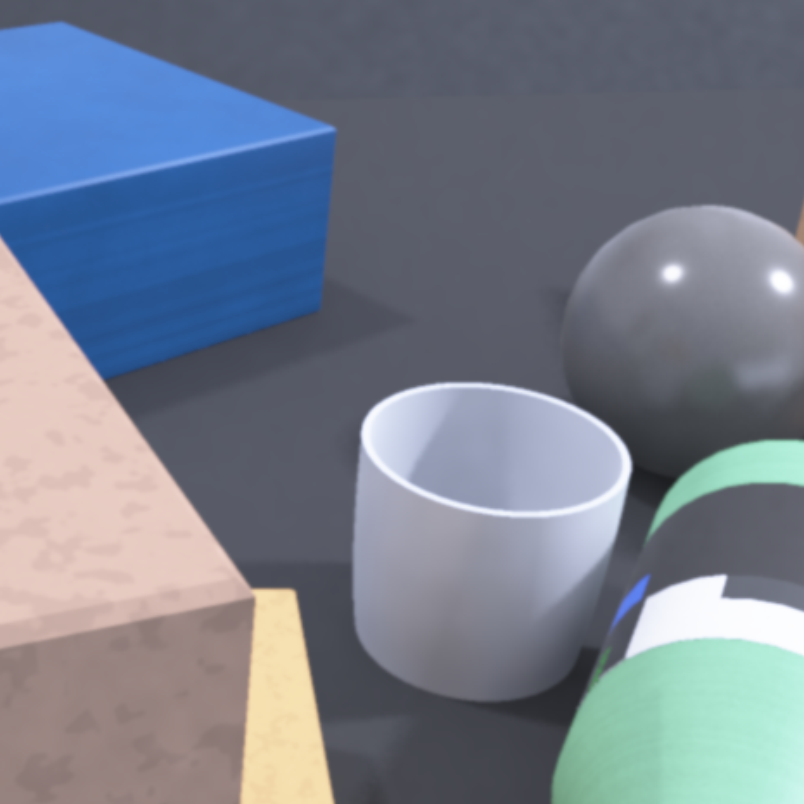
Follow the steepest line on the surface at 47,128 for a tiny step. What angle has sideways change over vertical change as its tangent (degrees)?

90°

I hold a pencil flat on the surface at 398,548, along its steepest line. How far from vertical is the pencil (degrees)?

2°

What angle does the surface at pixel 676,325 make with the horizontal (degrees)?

63°

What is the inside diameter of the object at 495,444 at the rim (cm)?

4 cm

